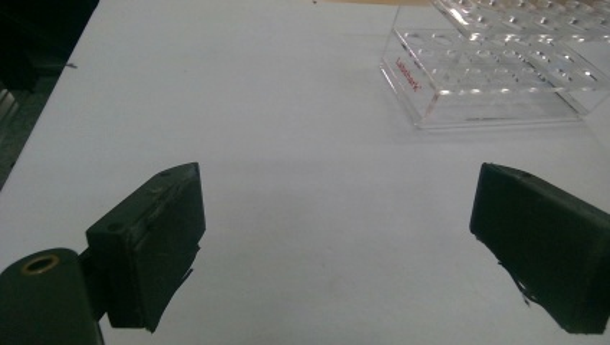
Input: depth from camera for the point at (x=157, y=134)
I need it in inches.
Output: Its depth is about 7.4 inches.
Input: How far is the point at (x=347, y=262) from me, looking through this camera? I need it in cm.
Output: 15.1 centimetres, roughly.
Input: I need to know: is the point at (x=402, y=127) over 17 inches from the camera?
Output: no
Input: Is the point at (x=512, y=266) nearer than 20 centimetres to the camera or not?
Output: yes
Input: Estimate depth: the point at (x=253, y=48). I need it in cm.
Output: Close to 26.2 centimetres.
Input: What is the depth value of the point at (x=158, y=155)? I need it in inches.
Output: Depth: 7.0 inches.
